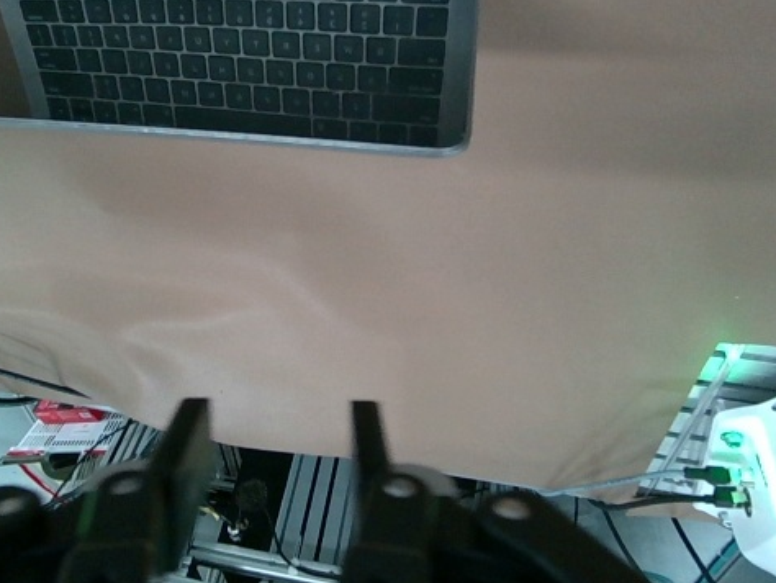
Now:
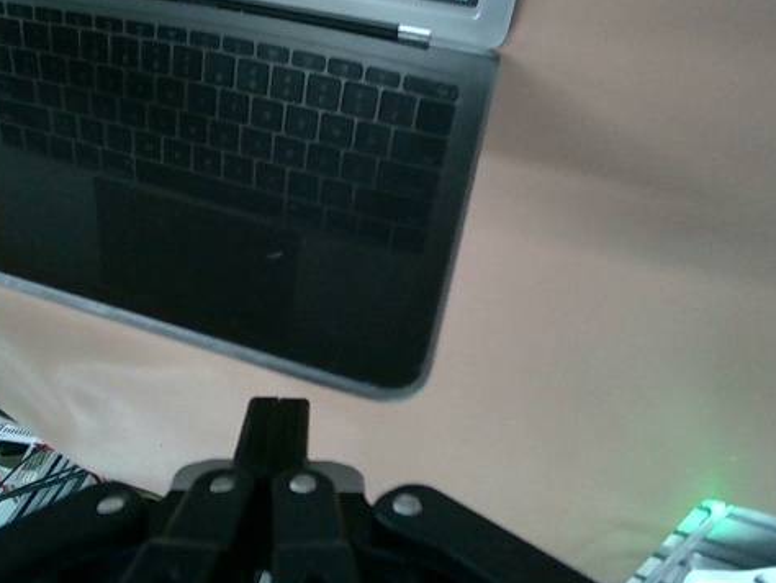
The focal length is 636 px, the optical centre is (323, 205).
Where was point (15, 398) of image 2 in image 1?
[79, 372]
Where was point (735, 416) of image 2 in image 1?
[733, 257]
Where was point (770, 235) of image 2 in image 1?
[734, 79]
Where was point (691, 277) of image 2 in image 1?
[674, 132]
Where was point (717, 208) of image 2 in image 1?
[686, 63]
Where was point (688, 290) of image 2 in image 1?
[673, 145]
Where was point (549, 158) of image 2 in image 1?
[535, 43]
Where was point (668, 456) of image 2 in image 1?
[681, 307]
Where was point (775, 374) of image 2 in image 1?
[760, 209]
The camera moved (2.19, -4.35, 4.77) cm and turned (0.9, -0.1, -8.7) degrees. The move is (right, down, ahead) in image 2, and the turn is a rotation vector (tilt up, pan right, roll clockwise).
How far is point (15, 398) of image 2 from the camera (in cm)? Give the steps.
Match in image 1: (79, 372)
Lens distortion: small
With the camera's turn undone = (79, 372) rotated by (-0.9, 0.1, 8.7) degrees = (56, 344)
Parallax in y = 344 − 398 = -54 px
Pixels from centre = 344 − 205 = 139 px
Depth = (focal length × move down − pixels from centre × move ahead) / parallax = (636 × (-4.35) − 139 × 4.77) / (-54) = (-2766.6 − 663.03) / (-54) = -3429.63 / (-54) = 63.5 cm
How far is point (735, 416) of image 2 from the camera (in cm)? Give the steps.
Match in image 1: (733, 257)
Lens distortion: small
With the camera's turn undone = (733, 257) rotated by (-0.9, 0.1, 8.7) degrees = (722, 329)
Parallax in y = 329 − 416 = -87 px
Pixels from centre = 329 − 205 = 124 px
Depth = (focal length × move down − pixels from centre × move ahead) / parallax = (636 × (-4.35) − 124 × 4.77) / (-87) = (-2766.6 − 591.48) / (-87) = -3358.08 / (-87) = 38.6 cm
